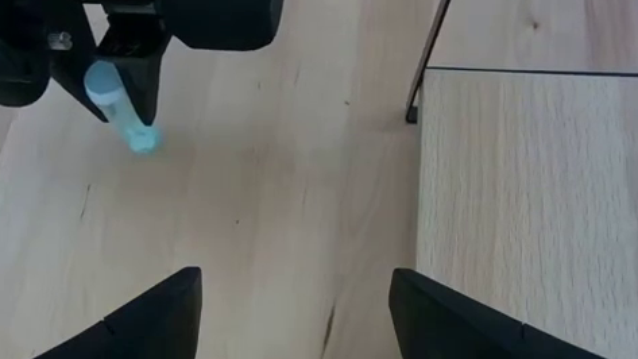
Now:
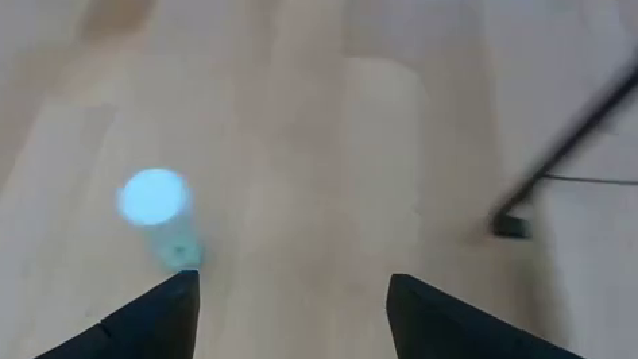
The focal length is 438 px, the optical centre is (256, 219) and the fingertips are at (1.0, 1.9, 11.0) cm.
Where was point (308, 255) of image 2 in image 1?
[250, 142]
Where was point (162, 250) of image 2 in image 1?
[125, 133]
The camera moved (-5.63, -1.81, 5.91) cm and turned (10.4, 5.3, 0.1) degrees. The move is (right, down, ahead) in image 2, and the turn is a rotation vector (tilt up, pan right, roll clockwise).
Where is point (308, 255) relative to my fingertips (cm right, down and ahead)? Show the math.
Match in image 1: (250, 142)
Lens distortion: small
Without the rotation = (250, 142) rotated by (-10.4, -5.3, -0.1) degrees = (210, 222)
Shift in x = 210 − 308 = -98 px
Pixels from centre = 210 − 256 = -46 px
Depth = (focal length × move right − pixels from centre × move ahead) ÷ shift = (438 × (-5.63) − (-46) × 5.91) ÷ (-98) = (-2465.94 − (-271.86)) ÷ (-98) = -2194.08 ÷ (-98) = 22.4 cm
Right of the camera = (x − centre x) × depth ÷ focal length = (308 − 256) × 22.4 ÷ 438 = 2.7 cm
Down from the camera = (y − centre y) × depth ÷ focal length = (255 − 219) × 22.4 ÷ 438 = 1.8 cm
Offset = (right, down, depth) − fingertips = (2.7, 1.8, 22.4) − (1.0, 1.9, 11.0) = (1.7, -0.1, 11.4) cm
Between the fingers? no
